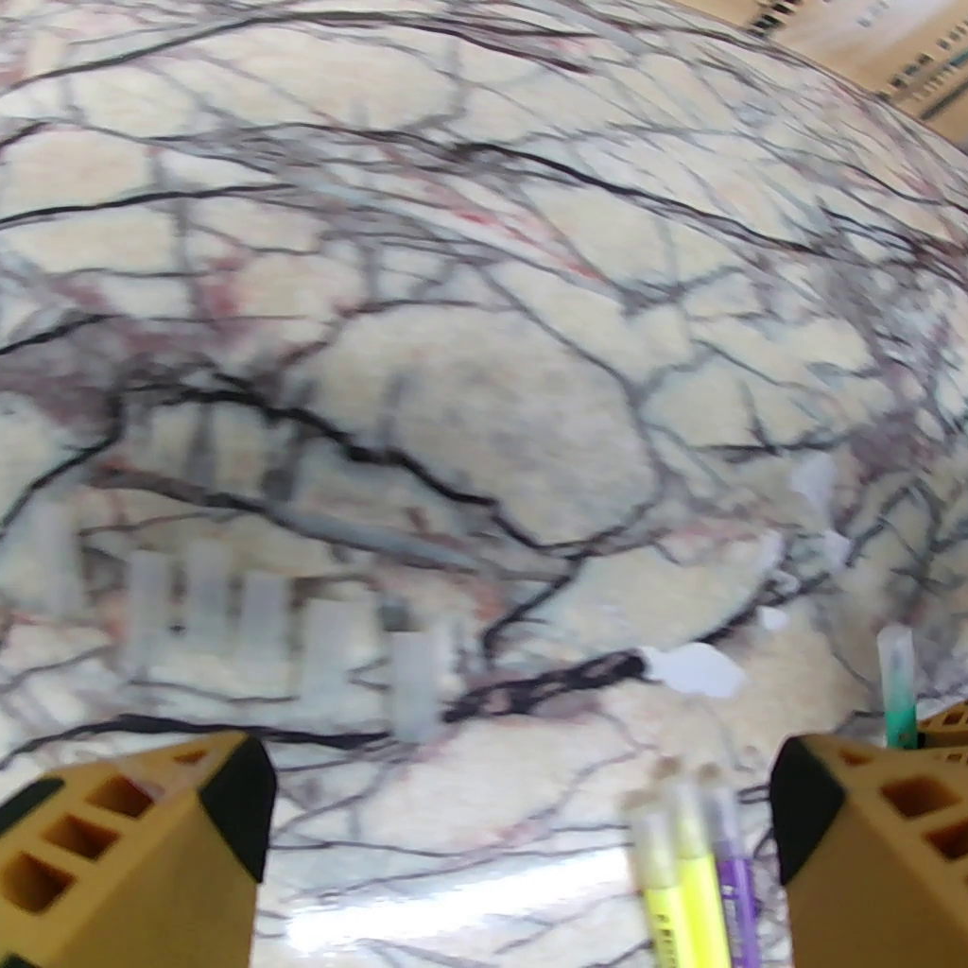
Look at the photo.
1. Compute the left/right, up/down and forward/back components of the move to the yellow pen at (649, 821), in the hand frame. (in millimeters) Count right and up and forward as positive.
54, -129, 58
